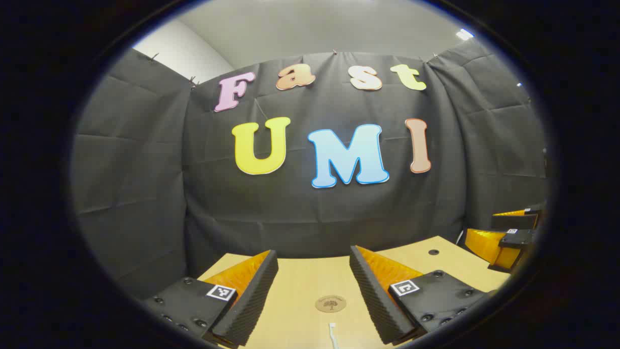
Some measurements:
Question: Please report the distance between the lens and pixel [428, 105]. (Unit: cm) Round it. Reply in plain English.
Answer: From the look of it, pixel [428, 105] is 68 centimeters from the camera.

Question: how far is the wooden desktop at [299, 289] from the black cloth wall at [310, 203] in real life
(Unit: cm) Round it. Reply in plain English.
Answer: distance from the black cloth wall at [310, 203] to the wooden desktop at [299, 289] is roughly 45 centimeters

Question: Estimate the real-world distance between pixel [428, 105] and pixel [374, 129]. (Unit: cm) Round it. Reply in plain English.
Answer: The actual distance between pixel [428, 105] and pixel [374, 129] is close to 46 centimeters.

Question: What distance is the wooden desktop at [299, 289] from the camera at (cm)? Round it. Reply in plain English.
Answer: Along the camera's viewing axis, the wooden desktop at [299, 289] is 46 centimeters out.

